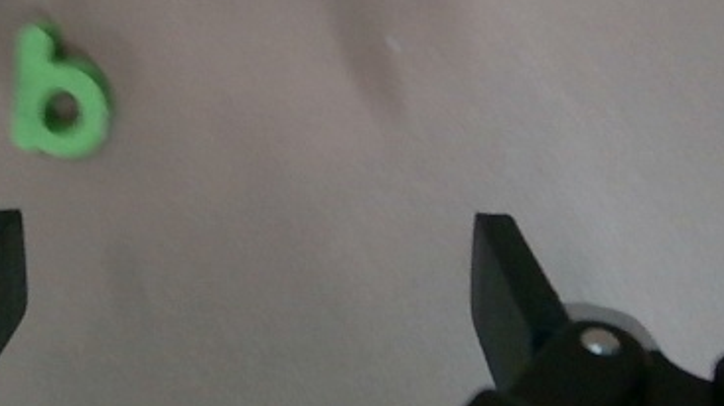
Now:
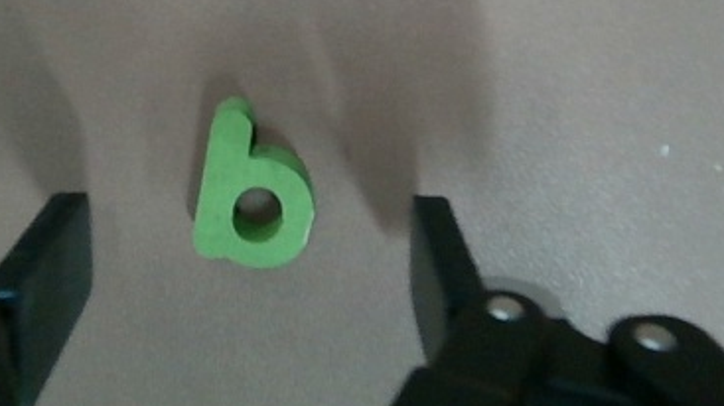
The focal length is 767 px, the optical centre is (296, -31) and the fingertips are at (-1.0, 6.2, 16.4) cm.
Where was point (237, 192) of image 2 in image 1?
[43, 94]
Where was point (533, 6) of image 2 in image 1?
out of view
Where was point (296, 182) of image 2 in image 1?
[91, 85]
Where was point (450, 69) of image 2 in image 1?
out of view
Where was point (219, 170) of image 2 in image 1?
[27, 76]
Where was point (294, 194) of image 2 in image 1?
[91, 95]
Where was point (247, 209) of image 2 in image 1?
[58, 110]
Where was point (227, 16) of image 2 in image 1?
out of view
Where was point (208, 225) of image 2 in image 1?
[21, 122]
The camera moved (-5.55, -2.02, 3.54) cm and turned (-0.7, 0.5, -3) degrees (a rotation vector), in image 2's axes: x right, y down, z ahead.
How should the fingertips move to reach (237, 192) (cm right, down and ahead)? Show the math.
Match in image 1: (43, 94)
Lens distortion: small
With the camera's turn undone = (43, 94) rotated by (0.7, -0.5, 3) degrees = (30, 71)
Disparity in x = 30 - 237 = -207 px
Pixels from centre = 30 - 296 = -266 px
Depth = (focal length × move right - pixels from centre × move ahead) / disparity = (767 × (-5.55) - (-266) × 3.54) / (-207) = (-4256.85 - (-941.64)) / (-207) = -3315.21 / (-207) = 16.0 cm
Right of the camera = (x - centre x) × depth / focal length = (237 - 296) × 16.0 / 767 = -1.2 cm
Down from the camera = (y - centre y) × depth / focal length = (192 - (-31)) × 16.0 / 767 = 4.7 cm
Offset = (right, down, depth) - fingertips = (-1.2, 4.7, 16.0) - (-1.0, 6.2, 16.4) = (-0.2, -1.5, -0.4) cm
Between the fingers? maybe
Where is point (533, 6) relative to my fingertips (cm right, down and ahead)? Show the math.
Match in image 1: out of view, so can't triangulate
Depth ≈ 15.8 cm
Right of the camera = (x - centre x) × depth / focal length = (533 - 296) × 15.8 / 767 = 4.9 cm
Down from the camera = (y - centre y) × depth / focal length = (6 - (-31)) × 15.8 / 767 = 0.8 cm
Offset = (right, down, depth) - fingertips = (4.9, 0.8, 15.8) - (-1.0, 6.2, 16.4) = (5.9, -5.4, -0.6) cm
Between the fingers? no
